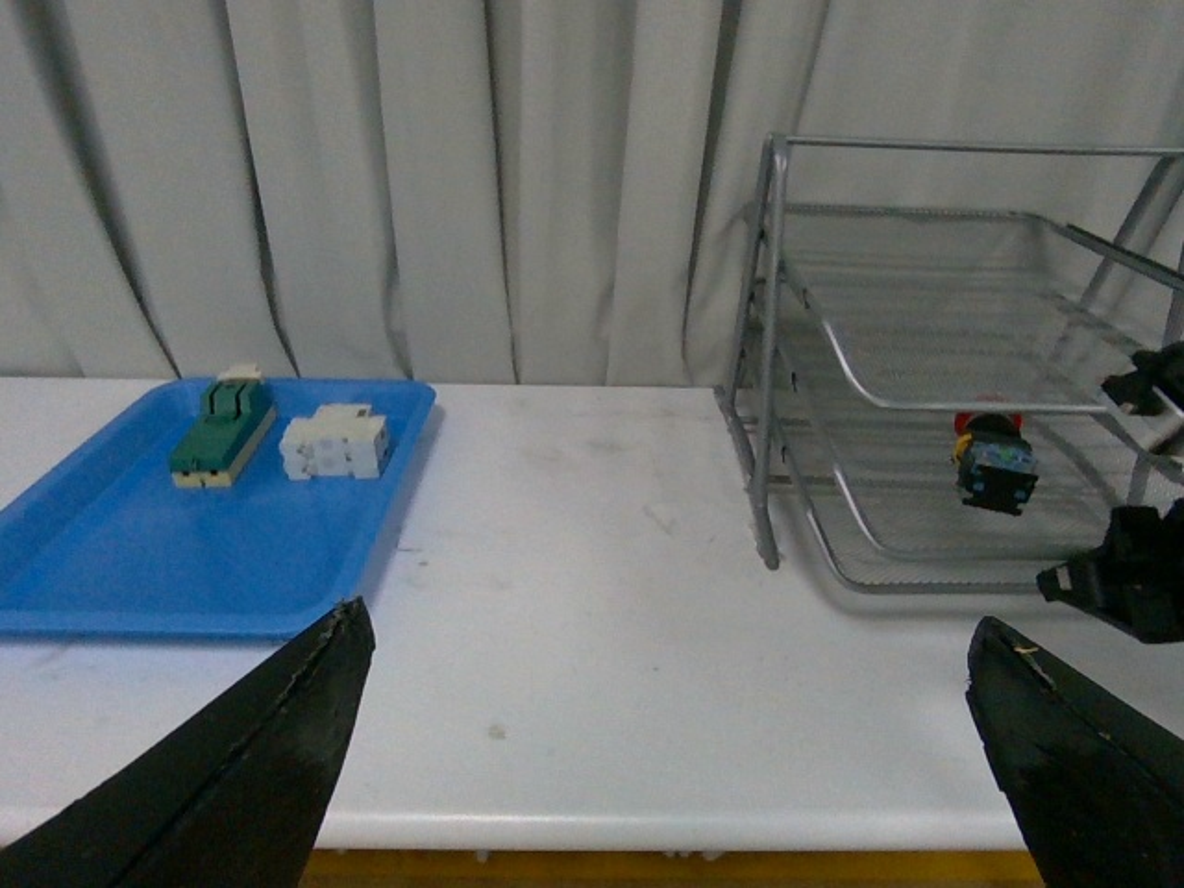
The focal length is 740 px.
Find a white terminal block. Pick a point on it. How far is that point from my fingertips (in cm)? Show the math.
Where the fingertips would meet: pixel (656, 610), depth ≈ 10.2 cm
White terminal block: pixel (335, 446), depth ≈ 60.2 cm
Forward = object depth - fingertip depth = 60.2 - 10.2 = 50.0 cm
Right of the fingertips ≈ -21.8 cm
Down from the fingertips ≈ -2.8 cm
Straight-line distance = √(forward² + right² + down²) = √(50.0² + (-21.8)² + (-2.8)²) = 54.6 cm
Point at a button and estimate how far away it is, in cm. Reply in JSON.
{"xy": [994, 465], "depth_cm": 43.8}
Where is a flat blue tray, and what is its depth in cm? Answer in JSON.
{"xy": [93, 557], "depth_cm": 52.3}
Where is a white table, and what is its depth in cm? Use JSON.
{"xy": [557, 557], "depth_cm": 53.5}
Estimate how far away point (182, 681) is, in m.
0.42
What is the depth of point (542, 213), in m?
0.66
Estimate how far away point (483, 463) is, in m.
0.64
